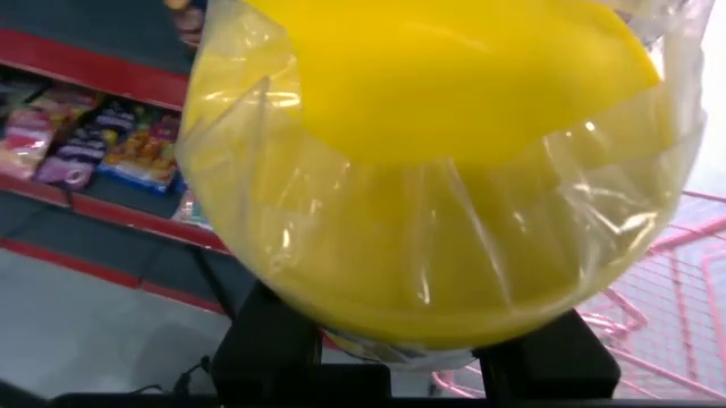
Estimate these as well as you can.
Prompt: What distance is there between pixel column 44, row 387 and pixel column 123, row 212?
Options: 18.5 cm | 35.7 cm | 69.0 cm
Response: 69.0 cm

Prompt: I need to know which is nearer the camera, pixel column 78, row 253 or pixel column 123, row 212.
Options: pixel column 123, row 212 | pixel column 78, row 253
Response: pixel column 123, row 212

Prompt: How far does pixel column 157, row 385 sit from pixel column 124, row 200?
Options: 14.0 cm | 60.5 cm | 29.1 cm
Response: 60.5 cm

